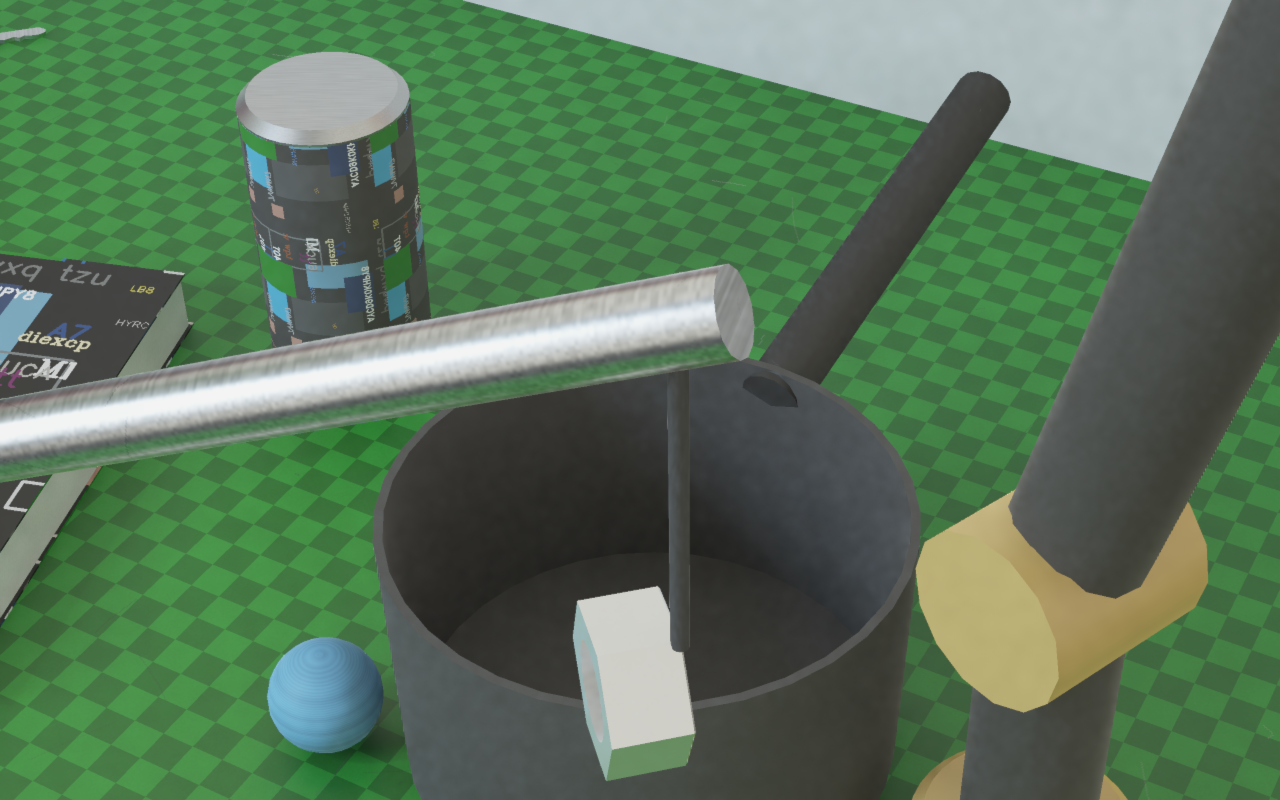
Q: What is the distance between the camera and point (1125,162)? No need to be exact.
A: In camera coordinates, point (1125,162) has a depth of 99 centimetres.
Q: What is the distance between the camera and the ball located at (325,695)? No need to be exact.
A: In camera coordinates, the ball located at (325,695) has a depth of 70 centimetres.
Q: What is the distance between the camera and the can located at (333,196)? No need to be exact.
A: In camera coordinates, the can located at (333,196) has a depth of 81 centimetres.
